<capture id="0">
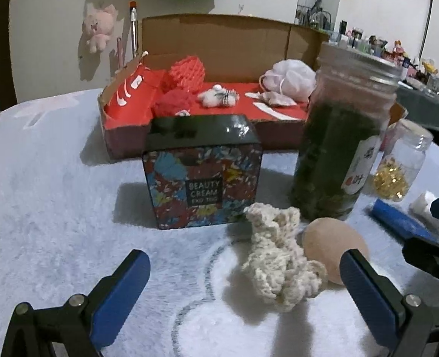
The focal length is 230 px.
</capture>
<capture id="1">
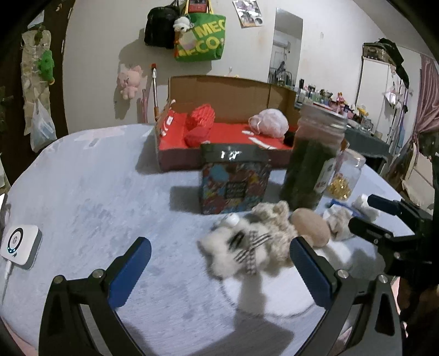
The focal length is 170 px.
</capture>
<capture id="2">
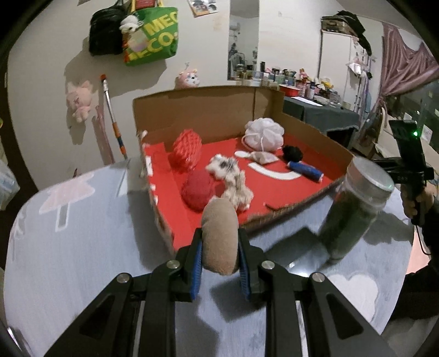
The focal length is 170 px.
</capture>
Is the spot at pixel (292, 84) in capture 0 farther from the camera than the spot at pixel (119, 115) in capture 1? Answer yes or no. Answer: No
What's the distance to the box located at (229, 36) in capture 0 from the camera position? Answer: 14.6 inches
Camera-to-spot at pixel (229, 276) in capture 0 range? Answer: 5.0 inches
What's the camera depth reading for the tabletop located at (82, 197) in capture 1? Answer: 6.6 inches
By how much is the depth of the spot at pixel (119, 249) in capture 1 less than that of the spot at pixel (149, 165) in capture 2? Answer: 5.4 inches
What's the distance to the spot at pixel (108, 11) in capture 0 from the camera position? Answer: 33.3 inches
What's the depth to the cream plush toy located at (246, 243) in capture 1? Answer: 5.1 inches
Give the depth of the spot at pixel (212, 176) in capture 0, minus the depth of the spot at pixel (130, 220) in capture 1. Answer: -0.9 inches
